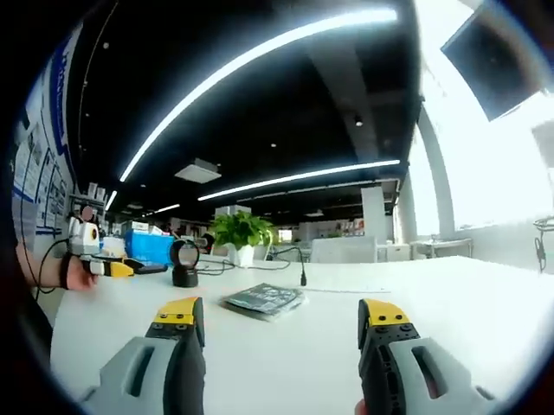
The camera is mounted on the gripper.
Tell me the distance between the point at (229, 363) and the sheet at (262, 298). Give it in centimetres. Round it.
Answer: approximately 21 centimetres
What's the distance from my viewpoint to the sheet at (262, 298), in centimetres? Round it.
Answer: approximately 35 centimetres
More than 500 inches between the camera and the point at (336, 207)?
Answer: no
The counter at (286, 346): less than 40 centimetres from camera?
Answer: yes
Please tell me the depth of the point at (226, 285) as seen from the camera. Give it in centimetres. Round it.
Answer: approximately 49 centimetres
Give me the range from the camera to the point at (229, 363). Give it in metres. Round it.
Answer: approximately 0.14 metres
